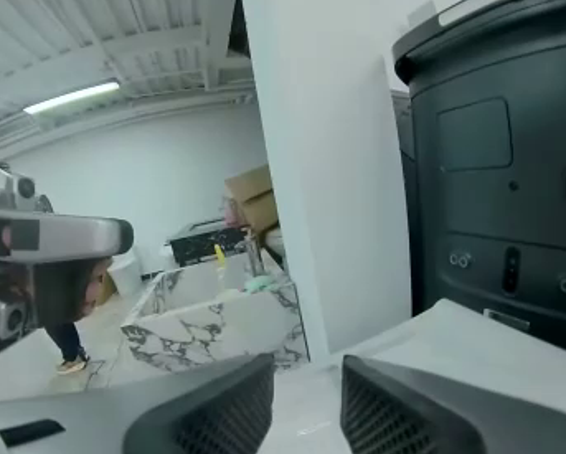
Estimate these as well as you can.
Input: Looking at this photo, is the spot at (301, 443) farther from the camera than the spot at (73, 154)? Return a boolean.
Output: False
Input: How much larger is the depth of the spot at (269, 218) than that of the spot at (198, 392)?
Output: 5.7 feet.
Input: The spot at (139, 256) vs the spot at (256, 195): is the first one farther from the camera? Return a boolean.
Output: True
Input: the depth at the spot at (80, 132)?
Output: 10.8 feet.
